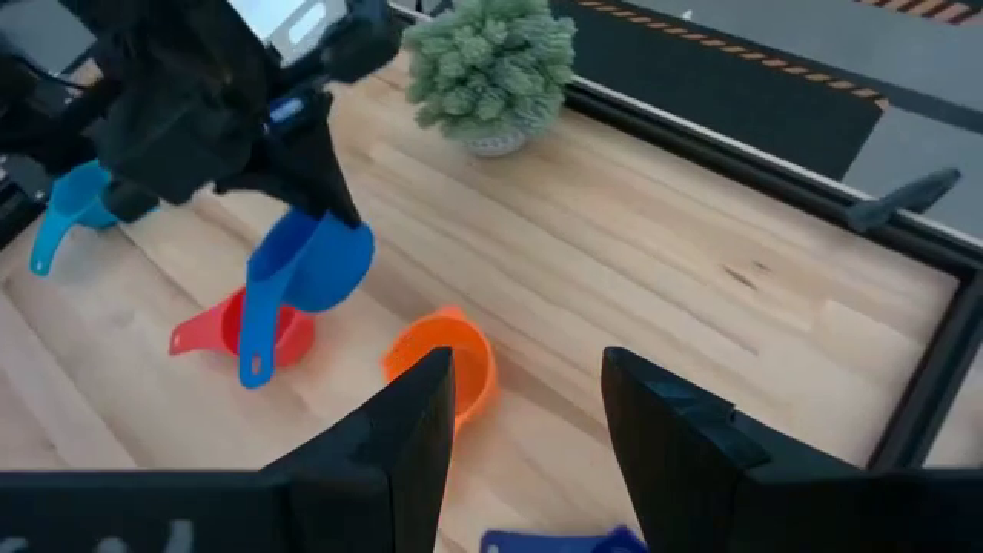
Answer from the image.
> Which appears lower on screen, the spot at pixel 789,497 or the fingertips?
The spot at pixel 789,497
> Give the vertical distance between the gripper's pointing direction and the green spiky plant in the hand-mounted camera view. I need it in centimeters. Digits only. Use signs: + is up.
+8.9
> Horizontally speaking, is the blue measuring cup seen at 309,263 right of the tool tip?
No
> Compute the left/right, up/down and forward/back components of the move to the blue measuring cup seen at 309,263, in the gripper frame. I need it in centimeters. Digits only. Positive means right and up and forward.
(-11.8, -4.1, +18.9)
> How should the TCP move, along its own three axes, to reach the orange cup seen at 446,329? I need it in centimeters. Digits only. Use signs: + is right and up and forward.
(-4.4, -12.2, +26.3)
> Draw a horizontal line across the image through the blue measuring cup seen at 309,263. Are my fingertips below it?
Yes
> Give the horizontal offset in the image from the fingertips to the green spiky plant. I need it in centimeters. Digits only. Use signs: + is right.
-0.5
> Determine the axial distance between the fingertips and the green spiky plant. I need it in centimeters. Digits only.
35.9
